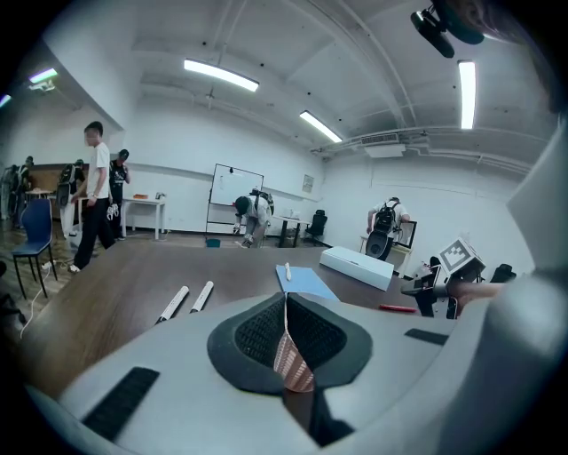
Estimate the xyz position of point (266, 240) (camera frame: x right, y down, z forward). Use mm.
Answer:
(-496, 367, 3649)

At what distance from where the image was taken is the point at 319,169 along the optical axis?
14.304 ft

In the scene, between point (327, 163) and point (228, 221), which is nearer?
point (228, 221)

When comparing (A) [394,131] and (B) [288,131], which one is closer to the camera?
(A) [394,131]

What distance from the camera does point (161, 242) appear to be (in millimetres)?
1927

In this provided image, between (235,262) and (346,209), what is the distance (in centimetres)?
394.0

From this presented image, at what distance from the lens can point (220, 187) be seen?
2.744 meters

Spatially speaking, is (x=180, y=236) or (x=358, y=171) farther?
(x=358, y=171)

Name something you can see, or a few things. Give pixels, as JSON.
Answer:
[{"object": "pen holder", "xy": [295, 364]}]

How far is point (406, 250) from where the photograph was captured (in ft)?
5.808

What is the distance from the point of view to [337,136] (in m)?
2.534

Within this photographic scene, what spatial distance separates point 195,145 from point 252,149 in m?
1.345

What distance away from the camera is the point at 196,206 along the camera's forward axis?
2.692 m

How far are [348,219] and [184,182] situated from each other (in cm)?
431.2

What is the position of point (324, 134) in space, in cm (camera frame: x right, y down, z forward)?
(110.6, -258.2, 322.6)

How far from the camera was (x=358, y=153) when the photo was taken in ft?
11.342

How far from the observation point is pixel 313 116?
2092 mm

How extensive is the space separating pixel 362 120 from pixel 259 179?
2.872 m
